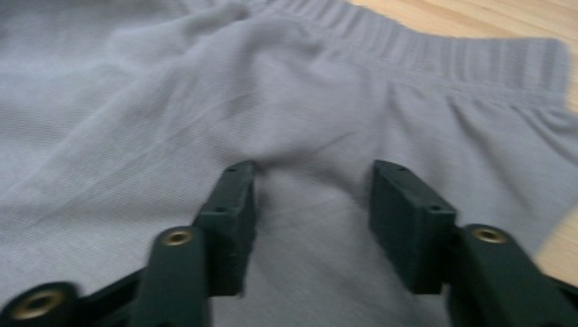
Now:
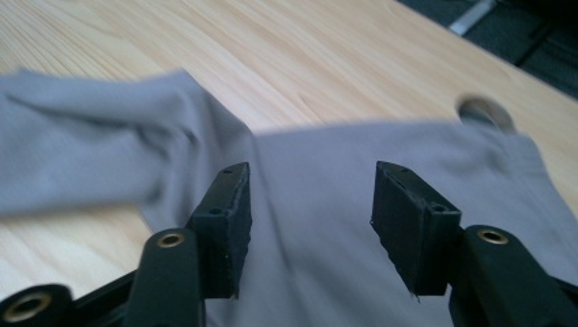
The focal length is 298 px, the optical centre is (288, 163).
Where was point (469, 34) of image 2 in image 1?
out of view
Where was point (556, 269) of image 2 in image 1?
[502, 72]
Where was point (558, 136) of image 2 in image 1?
out of view
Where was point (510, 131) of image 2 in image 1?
out of view
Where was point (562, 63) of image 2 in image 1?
out of view
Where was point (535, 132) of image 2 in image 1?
out of view
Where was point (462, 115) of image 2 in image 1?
out of view
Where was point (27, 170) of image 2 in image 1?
out of view
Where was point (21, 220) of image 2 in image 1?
out of view
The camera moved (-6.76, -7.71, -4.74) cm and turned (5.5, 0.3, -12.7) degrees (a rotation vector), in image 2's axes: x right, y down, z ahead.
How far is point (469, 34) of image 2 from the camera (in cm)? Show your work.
Same point in image 1: out of view, so can't triangulate
Depth by eye ≈ 140.7 cm
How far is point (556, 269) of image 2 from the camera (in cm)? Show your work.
Same point in image 1: (502, 72)
Lens distortion: small
Corrected for the turn = (502, 72) rotated by (-5.5, -0.3, 12.7) degrees = (507, 150)
Shift in y = 150 − 269 = -119 px
Pixels from centre = 150 − 163 = -13 px
Depth = (focal length × move down − pixels from centre × move ahead) / shift = (298 × (-7.71) − (-13) × (-4.74)) / (-119) = (-2297.58 − 61.62) / (-119) = -2359.2 / (-119) = 19.8 cm
